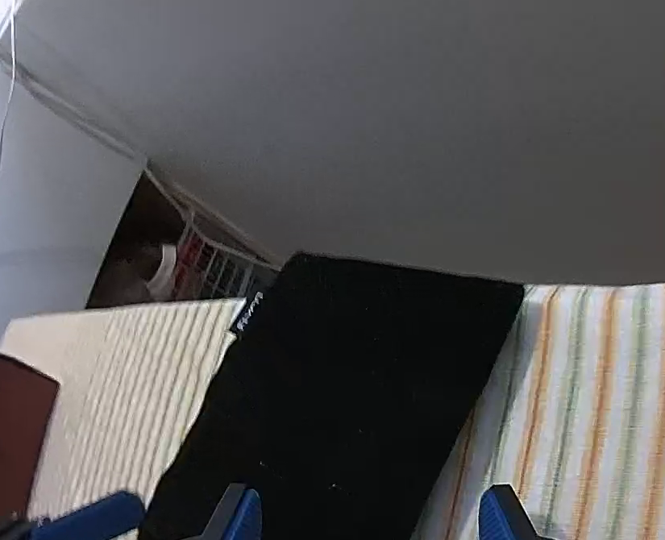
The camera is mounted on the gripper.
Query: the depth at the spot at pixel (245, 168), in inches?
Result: 25.7 inches, roughly.
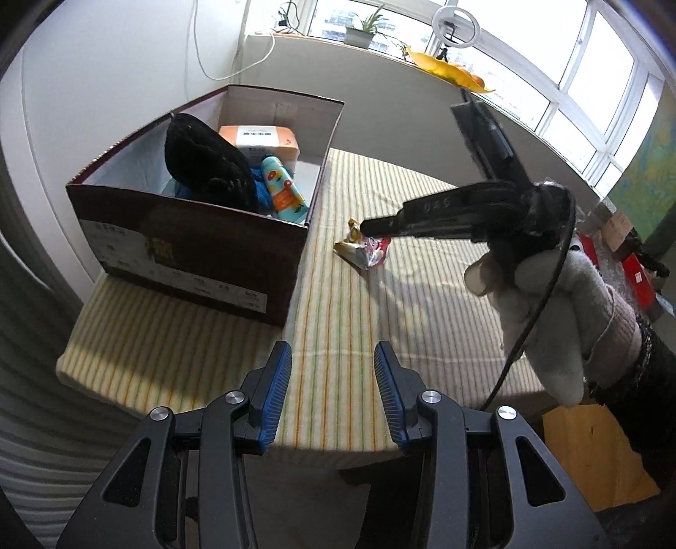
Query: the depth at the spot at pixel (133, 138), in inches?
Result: 6.1 inches, roughly.
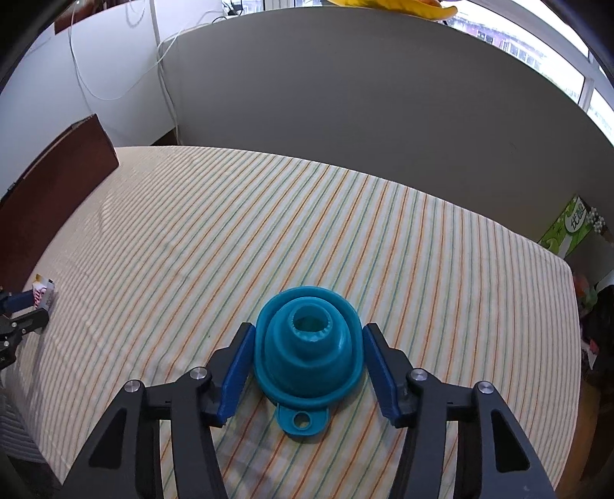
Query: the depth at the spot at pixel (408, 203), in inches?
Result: 6.3 inches, roughly.
